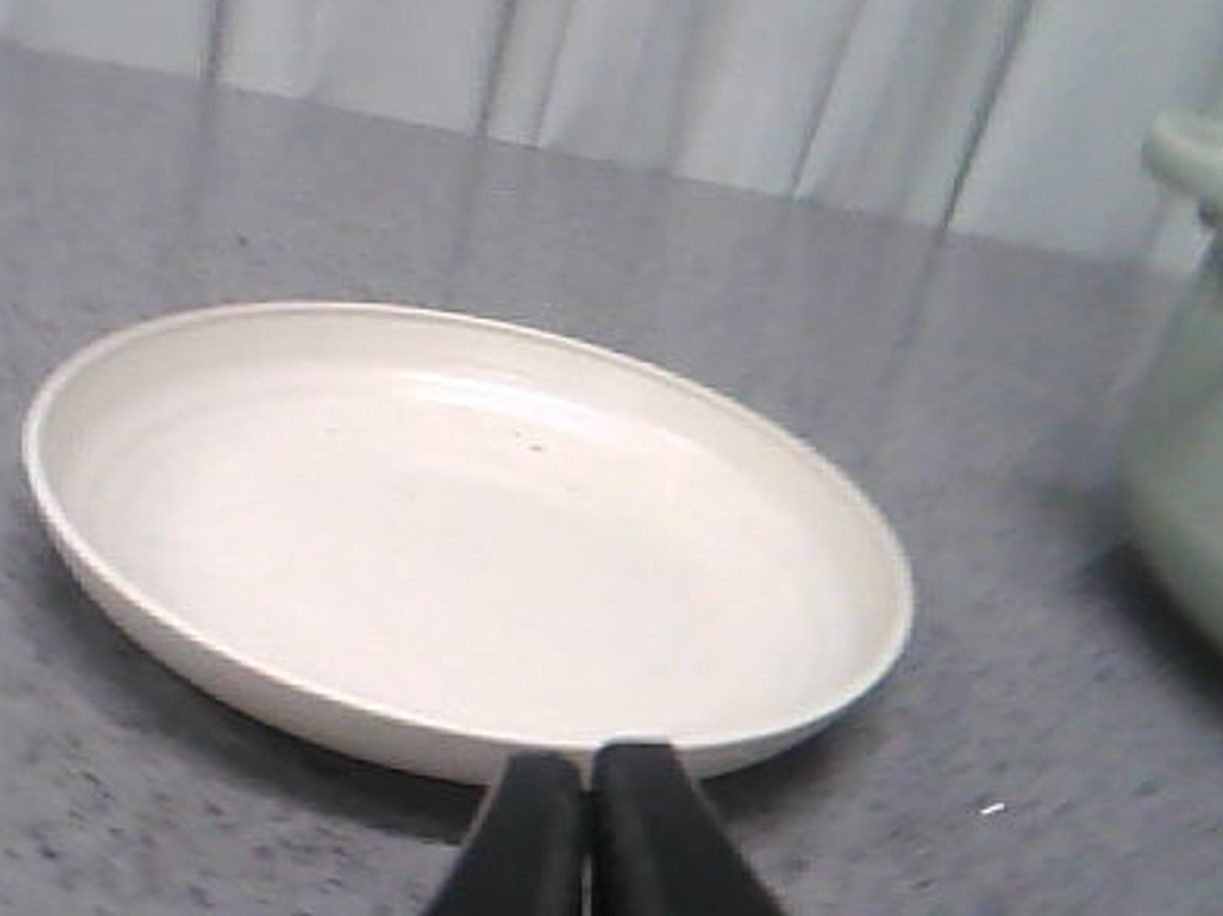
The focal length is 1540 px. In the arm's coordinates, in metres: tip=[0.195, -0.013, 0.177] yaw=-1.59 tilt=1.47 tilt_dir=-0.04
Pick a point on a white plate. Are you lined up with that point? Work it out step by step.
White plate: pixel (464, 529)
Going straight down, the gripper lands: below the image
Error right in the image ≈ 0.002 m
Error up in the image ≈ 0.225 m
Image right, in the arm's axes = (cos(yaw), sin(yaw)) = (cos(-1.59), sin(-1.59)) = (-0.019, -1.000)
Image up, in the arm's axes = (-sin(yaw), cos(yaw)) = (1.000, -0.019)
Move = error right × image right + error up × image up = 0.002 × (-0.019, -1.000) + 0.225 × (1.000, -0.019) = (0.225, -0.006) m
New position = tip + move = (0.195, -0.013) + (0.225, -0.006) = (0.420, -0.019) m
Distance to move = √(0.225² + (-0.006)²) = 0.225 m
Lined up (within 0.02 m)? 0.225 ≥ 0.02, so no
